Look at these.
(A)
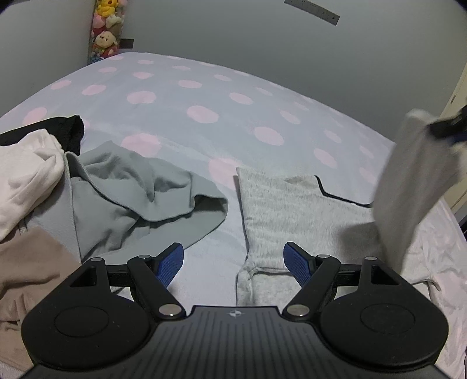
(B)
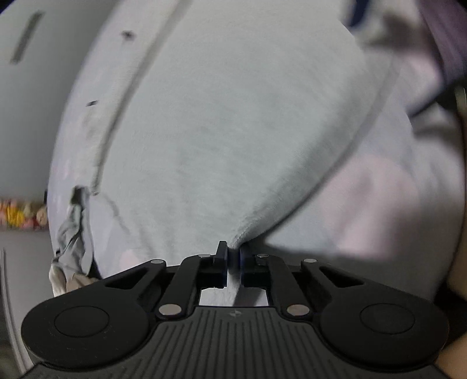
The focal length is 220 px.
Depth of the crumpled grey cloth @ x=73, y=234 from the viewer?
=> 34.7 cm
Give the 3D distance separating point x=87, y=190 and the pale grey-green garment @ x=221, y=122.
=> 32.2 cm
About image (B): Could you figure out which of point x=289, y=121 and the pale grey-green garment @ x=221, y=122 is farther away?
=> the pale grey-green garment @ x=221, y=122
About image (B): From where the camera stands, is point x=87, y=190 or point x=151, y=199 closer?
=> point x=151, y=199
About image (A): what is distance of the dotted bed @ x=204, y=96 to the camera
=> 47.4 cm
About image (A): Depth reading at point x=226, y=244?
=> 23.1 cm
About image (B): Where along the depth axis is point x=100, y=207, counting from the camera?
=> 29.8 cm
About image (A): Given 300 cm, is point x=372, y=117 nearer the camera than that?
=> yes
